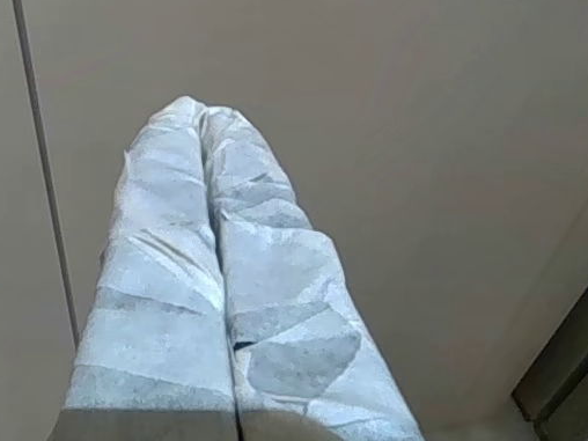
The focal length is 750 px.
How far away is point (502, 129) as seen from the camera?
64.1 cm

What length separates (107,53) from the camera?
0.483 meters

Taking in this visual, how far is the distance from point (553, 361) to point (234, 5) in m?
0.679

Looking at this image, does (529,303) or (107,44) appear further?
(529,303)

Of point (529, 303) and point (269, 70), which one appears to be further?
point (529, 303)

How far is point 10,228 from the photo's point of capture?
1.928ft

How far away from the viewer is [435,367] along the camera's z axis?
3.108 ft

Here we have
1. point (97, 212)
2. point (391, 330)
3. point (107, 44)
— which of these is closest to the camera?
point (107, 44)

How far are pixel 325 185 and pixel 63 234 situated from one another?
223 mm

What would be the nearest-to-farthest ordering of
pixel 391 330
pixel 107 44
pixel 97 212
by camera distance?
pixel 107 44 < pixel 97 212 < pixel 391 330

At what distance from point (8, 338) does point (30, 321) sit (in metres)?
0.034

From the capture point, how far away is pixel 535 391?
41.08 inches

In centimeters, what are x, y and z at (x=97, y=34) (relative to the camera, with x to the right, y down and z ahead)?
(-12.6, -12.1, 46.9)

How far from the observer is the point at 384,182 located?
65.6 cm

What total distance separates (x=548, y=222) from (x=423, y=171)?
0.170m

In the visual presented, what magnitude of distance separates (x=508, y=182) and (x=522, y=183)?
0.013m

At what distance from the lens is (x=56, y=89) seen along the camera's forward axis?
0.494m

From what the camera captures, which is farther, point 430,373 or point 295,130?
point 430,373

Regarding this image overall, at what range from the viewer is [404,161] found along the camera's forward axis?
642mm

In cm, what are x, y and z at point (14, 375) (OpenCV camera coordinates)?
(-29.1, 16.4, 75.7)

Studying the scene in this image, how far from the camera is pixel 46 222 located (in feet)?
1.954

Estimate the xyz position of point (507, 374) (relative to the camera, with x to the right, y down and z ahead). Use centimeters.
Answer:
(25.4, 18.8, 101.4)

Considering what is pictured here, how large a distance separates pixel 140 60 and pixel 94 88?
3.9 centimetres
